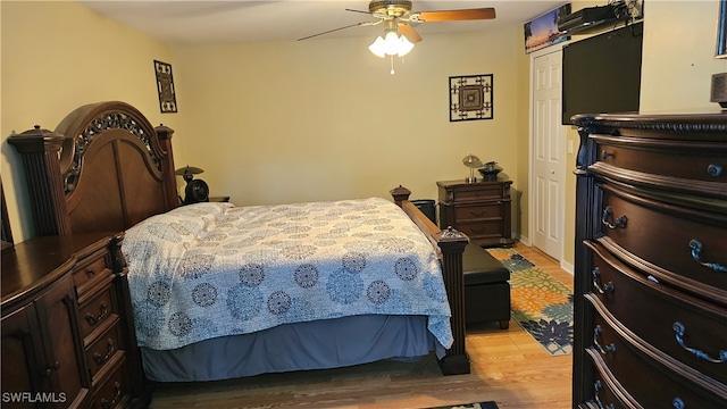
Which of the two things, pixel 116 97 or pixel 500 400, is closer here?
pixel 500 400

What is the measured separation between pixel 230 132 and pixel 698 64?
172 inches

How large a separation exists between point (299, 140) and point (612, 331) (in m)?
4.25

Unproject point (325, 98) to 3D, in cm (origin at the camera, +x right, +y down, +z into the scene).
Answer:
(-42, -118, 508)

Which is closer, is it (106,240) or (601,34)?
(106,240)

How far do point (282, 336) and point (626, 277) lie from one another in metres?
1.85

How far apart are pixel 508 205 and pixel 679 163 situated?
4.11m

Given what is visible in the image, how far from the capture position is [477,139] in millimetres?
5246

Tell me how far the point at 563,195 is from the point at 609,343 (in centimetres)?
316

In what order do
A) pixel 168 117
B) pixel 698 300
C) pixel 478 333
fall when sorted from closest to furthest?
pixel 698 300 → pixel 478 333 → pixel 168 117

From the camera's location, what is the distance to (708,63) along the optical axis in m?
1.63

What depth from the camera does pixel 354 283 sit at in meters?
2.49

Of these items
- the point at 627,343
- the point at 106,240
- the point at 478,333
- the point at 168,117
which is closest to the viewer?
the point at 627,343

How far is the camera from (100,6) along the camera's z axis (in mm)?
3154

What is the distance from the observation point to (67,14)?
291cm

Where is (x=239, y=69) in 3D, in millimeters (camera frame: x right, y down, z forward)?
(-1355, -1466, 4969)

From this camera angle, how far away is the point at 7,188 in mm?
2197

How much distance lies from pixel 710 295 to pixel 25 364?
6.29 ft

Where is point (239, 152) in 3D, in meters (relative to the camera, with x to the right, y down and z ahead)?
(-1.40, -0.58, 5.13)

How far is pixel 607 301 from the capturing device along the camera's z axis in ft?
4.31

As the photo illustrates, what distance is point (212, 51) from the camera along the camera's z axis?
16.1ft

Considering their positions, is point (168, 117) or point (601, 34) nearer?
point (601, 34)

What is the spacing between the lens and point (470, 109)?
518cm
